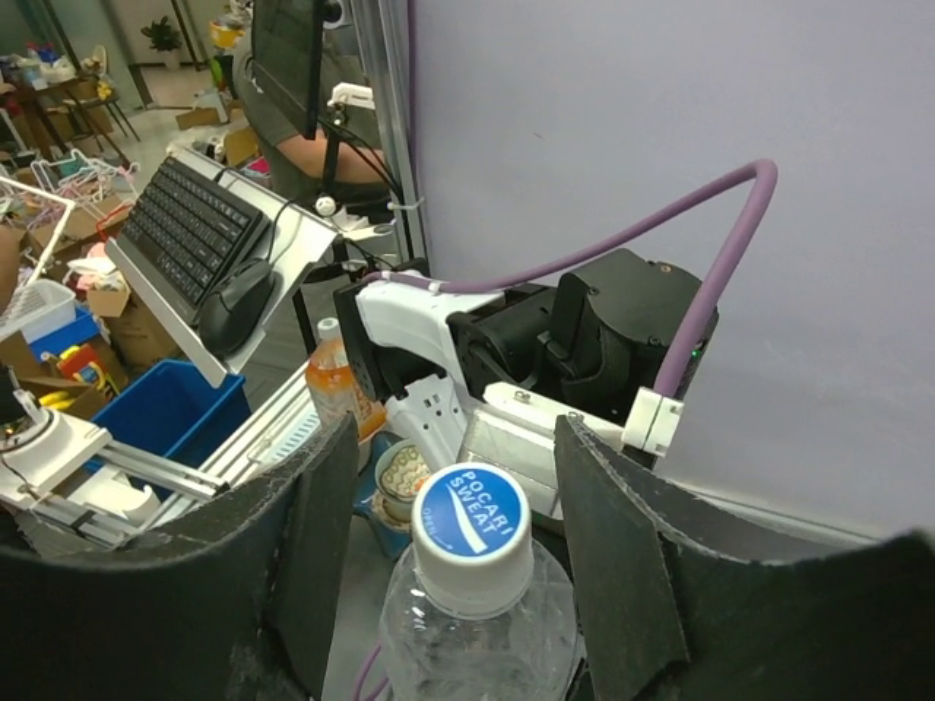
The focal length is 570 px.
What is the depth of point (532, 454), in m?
0.178
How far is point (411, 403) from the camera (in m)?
0.546
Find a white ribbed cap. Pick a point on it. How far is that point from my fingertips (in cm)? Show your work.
Where the fingertips would meet: pixel (457, 431), depth ≈ 14.9 cm
White ribbed cap: pixel (472, 522), depth ≈ 13.8 cm
Forward = object depth − fingertip depth = 13.8 − 14.9 = -1.1 cm
Right of the fingertips ≈ 0.4 cm
Down from the fingertips ≈ 2.0 cm
Distance = √(forward² + right² + down²) = √((-1.1)² + 0.4² + 2.0²) = 2.3 cm
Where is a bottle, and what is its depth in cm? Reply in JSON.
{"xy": [478, 624], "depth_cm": 15.3}
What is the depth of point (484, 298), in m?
0.383
